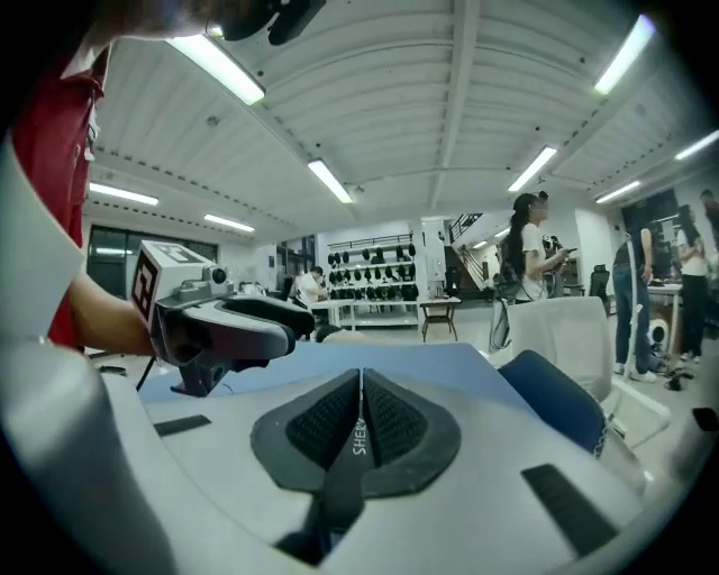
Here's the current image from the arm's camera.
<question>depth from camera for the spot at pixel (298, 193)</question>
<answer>Estimated at 3.05 meters.</answer>
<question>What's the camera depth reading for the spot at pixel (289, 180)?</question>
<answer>The spot at pixel (289, 180) sits about 2.59 meters away.</answer>
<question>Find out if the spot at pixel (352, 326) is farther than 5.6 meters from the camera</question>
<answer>No.</answer>
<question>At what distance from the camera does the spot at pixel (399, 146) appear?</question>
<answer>Its depth is about 2.02 meters.</answer>
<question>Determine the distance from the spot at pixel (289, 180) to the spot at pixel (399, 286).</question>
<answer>My estimate is 3.03 meters.</answer>
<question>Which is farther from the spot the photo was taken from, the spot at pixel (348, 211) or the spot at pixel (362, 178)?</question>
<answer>Farther: the spot at pixel (348, 211)</answer>
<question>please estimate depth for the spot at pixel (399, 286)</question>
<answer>3.65 meters.</answer>
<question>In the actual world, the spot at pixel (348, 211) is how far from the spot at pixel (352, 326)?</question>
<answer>~2.64 meters</answer>
